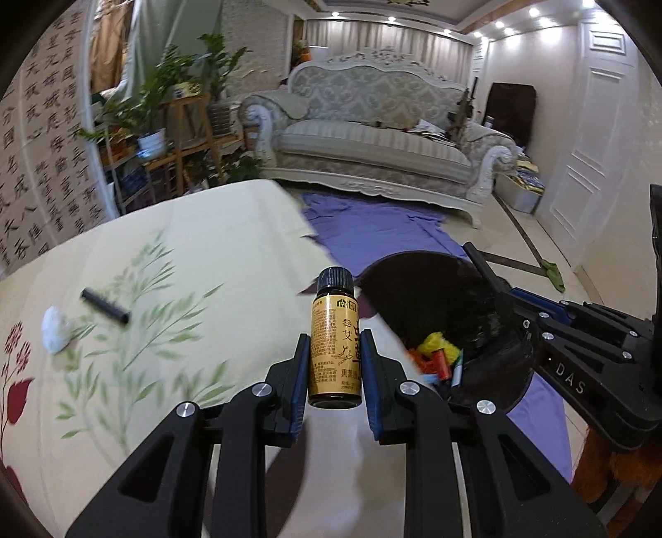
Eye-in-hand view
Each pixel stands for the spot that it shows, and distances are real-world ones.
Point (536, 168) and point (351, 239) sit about 8 feet from each other.
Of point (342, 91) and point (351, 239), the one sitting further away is point (342, 91).
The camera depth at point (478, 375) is 1 foot.
